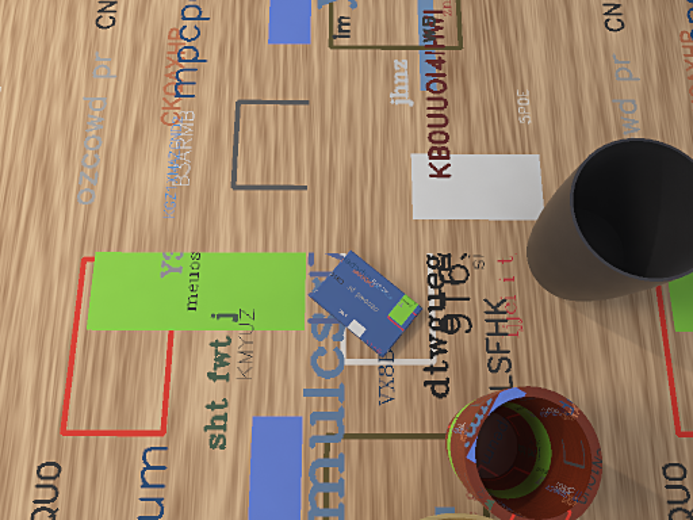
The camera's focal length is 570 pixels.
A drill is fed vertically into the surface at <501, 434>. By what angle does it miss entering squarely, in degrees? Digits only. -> 0
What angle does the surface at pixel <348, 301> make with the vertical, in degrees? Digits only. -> 90
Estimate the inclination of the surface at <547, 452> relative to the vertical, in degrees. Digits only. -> 5
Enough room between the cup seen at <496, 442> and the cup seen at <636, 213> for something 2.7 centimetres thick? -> yes
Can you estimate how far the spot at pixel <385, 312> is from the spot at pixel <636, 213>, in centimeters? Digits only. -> 14.7
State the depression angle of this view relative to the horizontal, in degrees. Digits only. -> 76
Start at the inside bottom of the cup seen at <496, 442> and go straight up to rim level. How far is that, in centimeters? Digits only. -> 7.8
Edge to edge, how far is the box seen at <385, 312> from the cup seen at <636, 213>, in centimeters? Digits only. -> 6.6
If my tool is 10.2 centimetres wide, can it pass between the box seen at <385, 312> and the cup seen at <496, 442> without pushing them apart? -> no
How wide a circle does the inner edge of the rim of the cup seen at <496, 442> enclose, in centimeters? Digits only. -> 4.6
